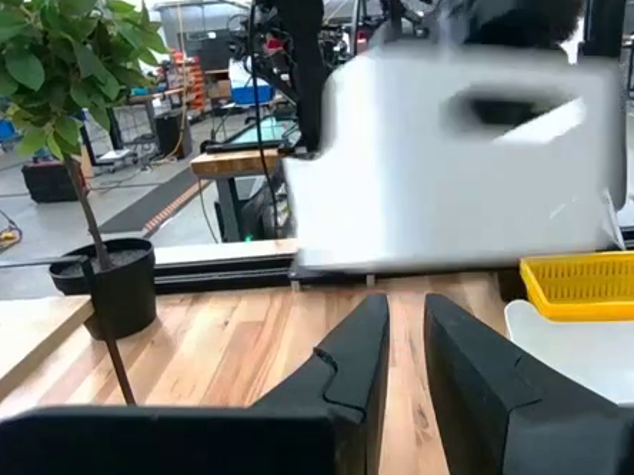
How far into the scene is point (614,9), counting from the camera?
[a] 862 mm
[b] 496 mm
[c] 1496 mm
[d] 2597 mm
b
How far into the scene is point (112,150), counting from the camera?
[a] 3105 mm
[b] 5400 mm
b
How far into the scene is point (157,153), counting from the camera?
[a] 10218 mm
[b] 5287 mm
b
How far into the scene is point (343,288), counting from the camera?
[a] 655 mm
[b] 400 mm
a
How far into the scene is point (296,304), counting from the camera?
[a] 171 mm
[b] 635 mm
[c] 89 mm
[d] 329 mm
b
